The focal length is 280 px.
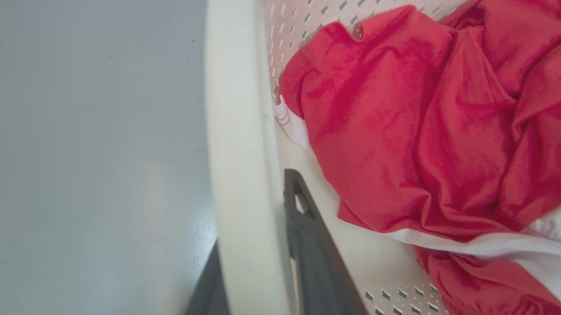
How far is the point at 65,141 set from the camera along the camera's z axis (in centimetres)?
19.1

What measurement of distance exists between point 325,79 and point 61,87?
7.33 inches

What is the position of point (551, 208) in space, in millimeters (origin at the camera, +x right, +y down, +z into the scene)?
(140, 27, 141)

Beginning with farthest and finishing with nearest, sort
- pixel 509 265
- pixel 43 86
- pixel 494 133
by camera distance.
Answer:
pixel 43 86
pixel 494 133
pixel 509 265

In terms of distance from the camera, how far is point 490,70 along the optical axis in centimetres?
15.6

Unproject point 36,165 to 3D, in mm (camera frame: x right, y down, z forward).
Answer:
(-171, 6, 190)

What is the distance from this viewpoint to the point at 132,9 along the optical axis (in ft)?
0.626

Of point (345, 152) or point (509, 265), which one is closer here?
point (509, 265)

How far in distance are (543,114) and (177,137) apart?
8.71 inches

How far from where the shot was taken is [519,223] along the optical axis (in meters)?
0.153

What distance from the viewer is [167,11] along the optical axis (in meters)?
0.193

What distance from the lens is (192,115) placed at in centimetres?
19.9

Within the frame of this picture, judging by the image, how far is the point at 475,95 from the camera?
161 millimetres

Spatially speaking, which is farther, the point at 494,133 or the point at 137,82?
the point at 137,82

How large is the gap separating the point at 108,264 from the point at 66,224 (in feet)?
0.134

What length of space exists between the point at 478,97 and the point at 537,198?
0.205ft

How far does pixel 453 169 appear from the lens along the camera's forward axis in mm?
170

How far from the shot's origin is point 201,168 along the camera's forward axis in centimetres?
20.1

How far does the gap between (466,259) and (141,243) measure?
0.674ft

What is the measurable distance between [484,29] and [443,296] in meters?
0.163

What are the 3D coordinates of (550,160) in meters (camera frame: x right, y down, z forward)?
(0.139, 0.002, 0.138)

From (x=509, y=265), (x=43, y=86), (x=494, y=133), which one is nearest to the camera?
(x=509, y=265)

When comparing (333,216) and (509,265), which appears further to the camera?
(333,216)
